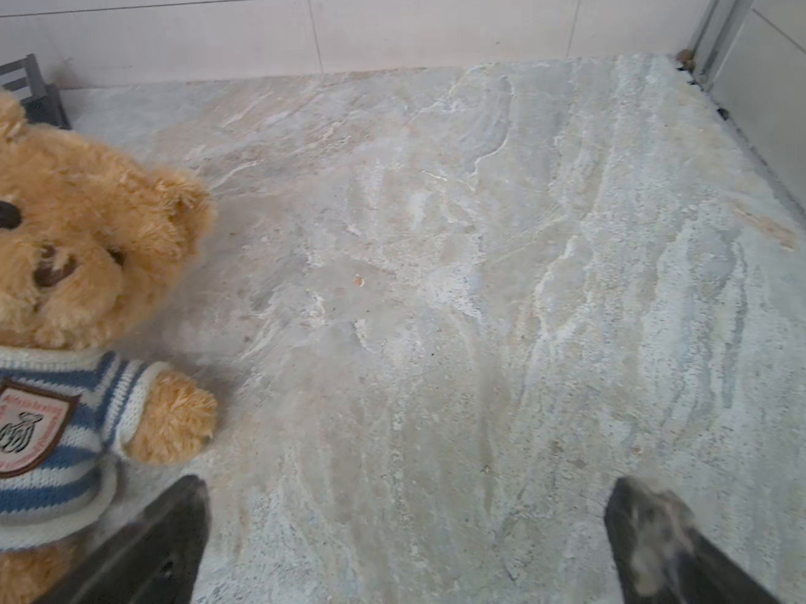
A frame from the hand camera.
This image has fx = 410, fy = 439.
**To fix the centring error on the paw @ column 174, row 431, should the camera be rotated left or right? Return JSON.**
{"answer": "left"}

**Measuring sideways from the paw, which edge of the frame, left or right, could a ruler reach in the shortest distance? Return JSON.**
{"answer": "left"}

